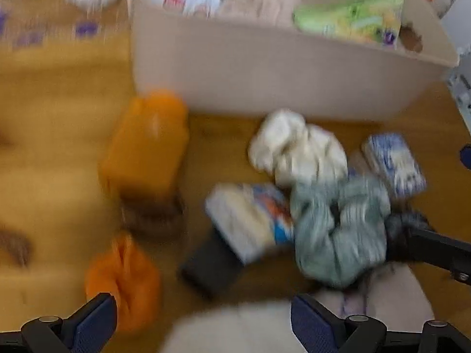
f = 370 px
A gripper closing on the orange bottle needs an opening of about 5.2 centimeters.
A string stretched from the green scrunchie near (334,251) to the beige bin near (220,64) would measure 15.0 centimeters.
Measured from the camera, the orange bottle is 24.3 centimeters away.
